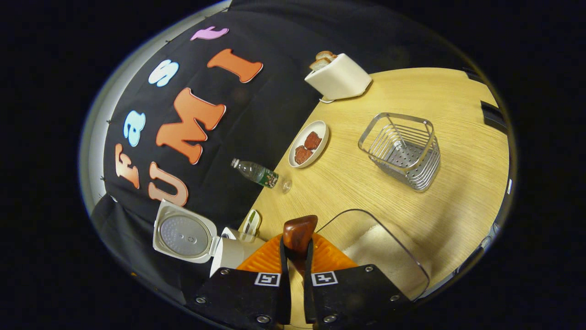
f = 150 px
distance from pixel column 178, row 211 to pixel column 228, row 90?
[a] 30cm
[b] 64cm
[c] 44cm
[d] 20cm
[b]

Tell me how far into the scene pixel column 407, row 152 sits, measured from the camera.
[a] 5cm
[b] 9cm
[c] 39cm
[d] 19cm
[d]

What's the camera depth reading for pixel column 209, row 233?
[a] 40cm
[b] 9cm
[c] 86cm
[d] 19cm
[a]

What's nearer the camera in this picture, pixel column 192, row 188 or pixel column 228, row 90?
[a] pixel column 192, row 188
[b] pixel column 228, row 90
[b]

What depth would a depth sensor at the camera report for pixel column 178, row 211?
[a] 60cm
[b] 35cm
[b]

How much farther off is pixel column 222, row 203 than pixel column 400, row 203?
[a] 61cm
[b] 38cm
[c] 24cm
[a]

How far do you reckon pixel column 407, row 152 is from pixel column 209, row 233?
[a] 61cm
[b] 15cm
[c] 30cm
[a]

